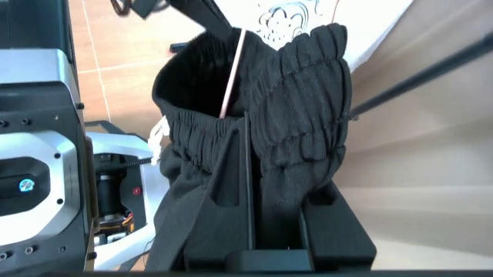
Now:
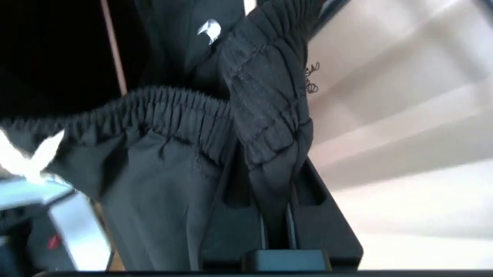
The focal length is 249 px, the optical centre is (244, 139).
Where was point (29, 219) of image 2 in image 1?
[126, 168]
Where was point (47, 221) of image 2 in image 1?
[138, 172]
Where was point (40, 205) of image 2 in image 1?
[136, 158]
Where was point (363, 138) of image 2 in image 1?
[438, 199]
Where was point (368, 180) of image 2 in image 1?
[431, 242]
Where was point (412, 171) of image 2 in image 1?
[488, 252]
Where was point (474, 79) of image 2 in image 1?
out of view
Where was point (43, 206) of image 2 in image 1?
[138, 160]
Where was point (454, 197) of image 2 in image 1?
out of view
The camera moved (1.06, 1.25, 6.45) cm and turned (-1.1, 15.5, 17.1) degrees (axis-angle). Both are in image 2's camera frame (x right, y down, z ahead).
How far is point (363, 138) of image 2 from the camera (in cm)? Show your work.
Same point in image 1: (438, 199)
Lens distortion: small
Without the rotation = (438, 199) rotated by (1.1, -15.5, -17.1) degrees = (354, 144)
Disparity in x = 354 − 363 = -9 px, too small to triangulate
Depth by eye ≈ 59.6 cm
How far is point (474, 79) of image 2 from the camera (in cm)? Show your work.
Same point in image 1: out of view, so can't triangulate
Depth by eye ≈ 37.9 cm
